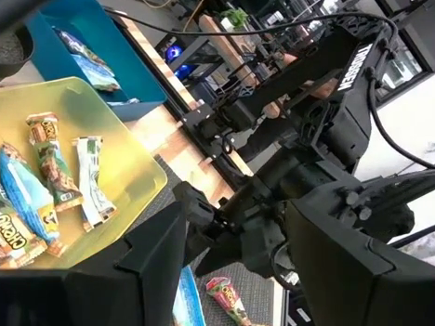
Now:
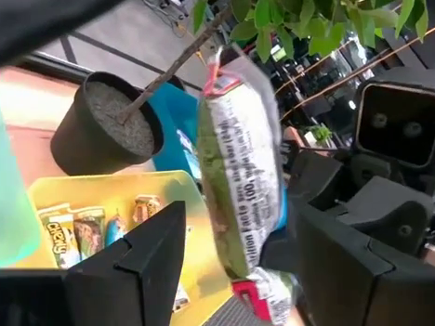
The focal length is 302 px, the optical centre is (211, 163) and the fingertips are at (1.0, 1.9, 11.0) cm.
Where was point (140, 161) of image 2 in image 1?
[11, 71]
